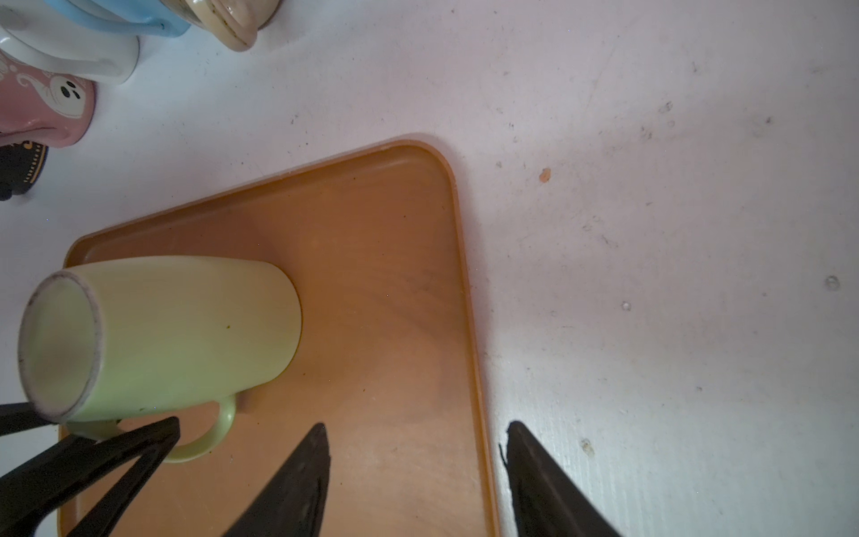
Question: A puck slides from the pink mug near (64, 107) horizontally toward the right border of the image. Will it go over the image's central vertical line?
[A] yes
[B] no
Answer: [A]

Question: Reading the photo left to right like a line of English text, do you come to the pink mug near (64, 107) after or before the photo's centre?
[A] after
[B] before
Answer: [B]

